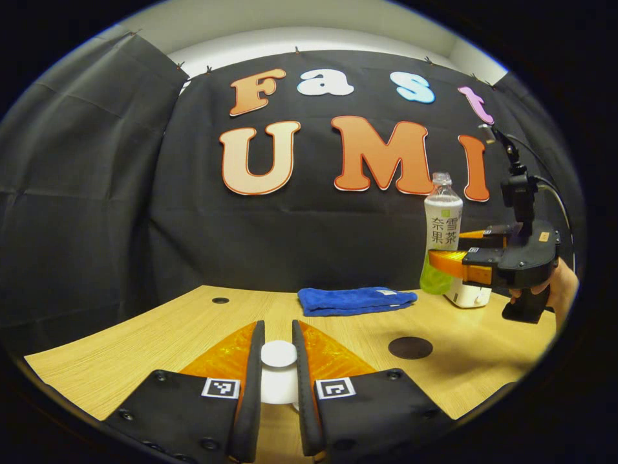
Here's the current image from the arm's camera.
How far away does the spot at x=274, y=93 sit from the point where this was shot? Approx. 697 mm.
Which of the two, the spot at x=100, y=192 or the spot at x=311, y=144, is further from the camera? The spot at x=311, y=144.
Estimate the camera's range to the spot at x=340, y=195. Approx. 683 mm.
